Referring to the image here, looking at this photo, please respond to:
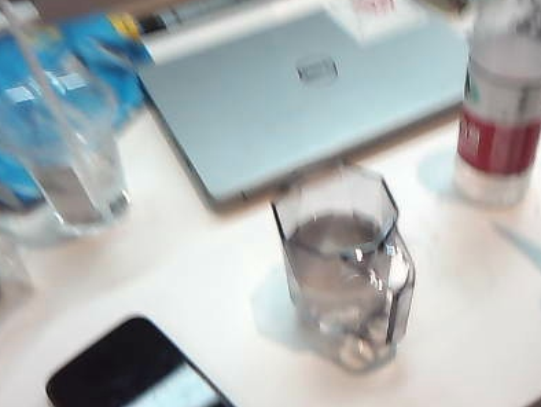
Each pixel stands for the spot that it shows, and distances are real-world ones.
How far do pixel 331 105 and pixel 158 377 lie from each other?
302 millimetres

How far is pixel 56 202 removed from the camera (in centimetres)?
51.1

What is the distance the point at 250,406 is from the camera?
42.4 centimetres

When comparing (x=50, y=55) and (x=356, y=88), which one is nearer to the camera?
(x=356, y=88)

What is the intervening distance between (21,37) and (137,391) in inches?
10.99

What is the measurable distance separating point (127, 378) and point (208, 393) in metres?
0.058

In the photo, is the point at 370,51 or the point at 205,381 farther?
the point at 370,51

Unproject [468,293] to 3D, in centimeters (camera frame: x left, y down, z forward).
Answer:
(-15.0, 6.8, 46.3)

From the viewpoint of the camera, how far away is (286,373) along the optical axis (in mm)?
436

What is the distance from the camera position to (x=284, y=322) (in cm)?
46.4

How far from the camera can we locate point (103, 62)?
25.94 inches

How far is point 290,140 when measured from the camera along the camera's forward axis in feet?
1.867

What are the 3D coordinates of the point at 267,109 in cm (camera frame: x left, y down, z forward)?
(0.3, -9.1, 60.5)

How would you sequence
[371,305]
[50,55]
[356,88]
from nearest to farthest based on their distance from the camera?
[371,305] → [356,88] → [50,55]

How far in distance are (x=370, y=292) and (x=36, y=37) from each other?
509mm

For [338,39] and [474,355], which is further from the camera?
[338,39]

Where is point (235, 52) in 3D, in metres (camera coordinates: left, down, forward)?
(0.038, -0.163, 0.677)

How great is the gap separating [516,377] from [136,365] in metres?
0.260

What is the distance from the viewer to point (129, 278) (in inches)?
20.01

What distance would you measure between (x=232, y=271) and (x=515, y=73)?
26.1 cm

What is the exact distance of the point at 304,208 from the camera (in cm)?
42.9

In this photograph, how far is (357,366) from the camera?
43.4 cm

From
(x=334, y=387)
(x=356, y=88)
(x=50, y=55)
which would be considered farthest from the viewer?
(x=50, y=55)
